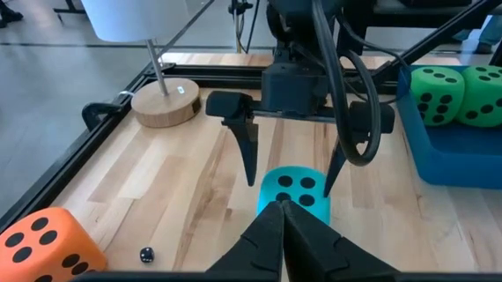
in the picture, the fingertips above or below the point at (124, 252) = above
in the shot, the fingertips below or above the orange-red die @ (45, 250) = above
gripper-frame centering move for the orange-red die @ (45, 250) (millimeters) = left: 223, down: 126
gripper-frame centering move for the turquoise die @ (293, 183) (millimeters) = right: 32, down: 81
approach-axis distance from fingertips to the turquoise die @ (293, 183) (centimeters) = 20.5
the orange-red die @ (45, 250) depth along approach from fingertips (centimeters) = 13.9
